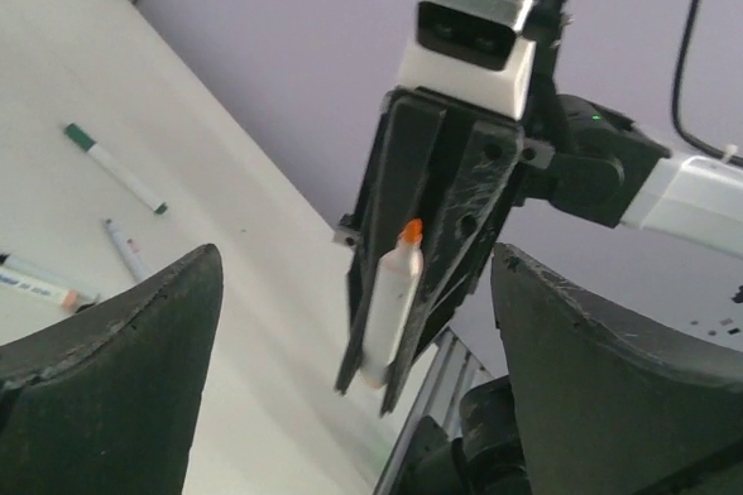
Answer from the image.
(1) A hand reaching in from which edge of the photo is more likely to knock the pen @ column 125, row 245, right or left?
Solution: left
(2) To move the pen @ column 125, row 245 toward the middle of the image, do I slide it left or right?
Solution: right
